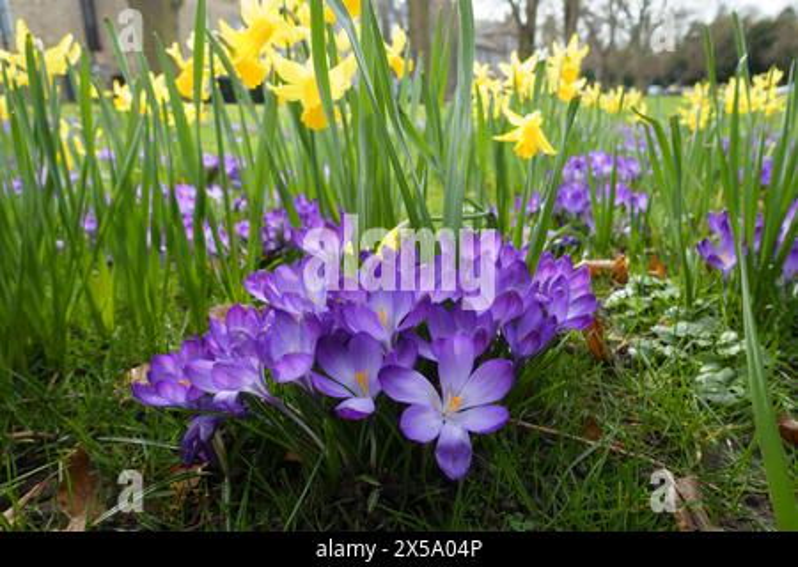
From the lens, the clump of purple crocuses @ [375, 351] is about 18 inches away.
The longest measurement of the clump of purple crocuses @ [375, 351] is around 10 inches.
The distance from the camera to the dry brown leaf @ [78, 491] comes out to 21 inches.
